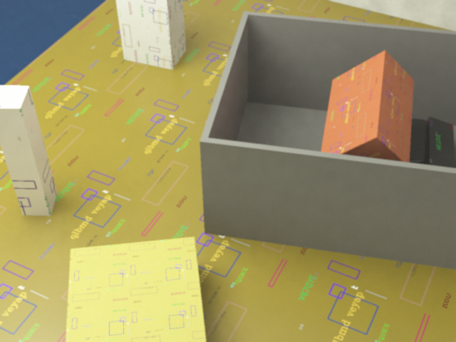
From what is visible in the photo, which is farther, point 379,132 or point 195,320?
point 379,132

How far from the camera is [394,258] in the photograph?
3.010 ft

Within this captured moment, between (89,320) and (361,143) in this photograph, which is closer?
(89,320)

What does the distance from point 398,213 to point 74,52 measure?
2.290ft

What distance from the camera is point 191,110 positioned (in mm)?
1149

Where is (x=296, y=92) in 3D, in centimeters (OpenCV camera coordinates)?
(11.2, -12.7, 112.6)

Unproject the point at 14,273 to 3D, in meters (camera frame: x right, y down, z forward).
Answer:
(-0.280, 0.135, 0.912)

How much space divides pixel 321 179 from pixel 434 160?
226 millimetres

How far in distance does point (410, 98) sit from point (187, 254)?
1.203ft

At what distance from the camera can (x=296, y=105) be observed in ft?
3.752

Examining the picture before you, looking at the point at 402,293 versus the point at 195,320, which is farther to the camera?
the point at 402,293

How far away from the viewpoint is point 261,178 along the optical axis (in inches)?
33.97

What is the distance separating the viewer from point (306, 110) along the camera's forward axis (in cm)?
114.2

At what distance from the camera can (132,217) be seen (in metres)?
0.981

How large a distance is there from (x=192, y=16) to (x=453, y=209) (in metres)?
0.714

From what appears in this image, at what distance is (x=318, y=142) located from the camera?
3.558ft

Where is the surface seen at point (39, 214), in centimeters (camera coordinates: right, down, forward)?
(-26.7, 6.2, 98.3)

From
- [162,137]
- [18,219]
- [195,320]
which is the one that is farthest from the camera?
[162,137]

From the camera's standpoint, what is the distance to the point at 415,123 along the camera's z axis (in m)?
1.032

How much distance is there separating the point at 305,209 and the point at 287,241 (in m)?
0.070

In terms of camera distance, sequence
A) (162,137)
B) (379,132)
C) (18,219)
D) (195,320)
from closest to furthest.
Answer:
(195,320) < (379,132) < (18,219) < (162,137)

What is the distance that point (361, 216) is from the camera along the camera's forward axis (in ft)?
2.869

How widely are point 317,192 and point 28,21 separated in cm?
191.2
